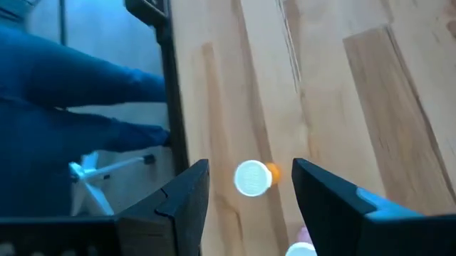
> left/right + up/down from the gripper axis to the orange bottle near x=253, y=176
0.005 metres to the right, 0.038 metres down
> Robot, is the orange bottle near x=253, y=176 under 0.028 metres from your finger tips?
no
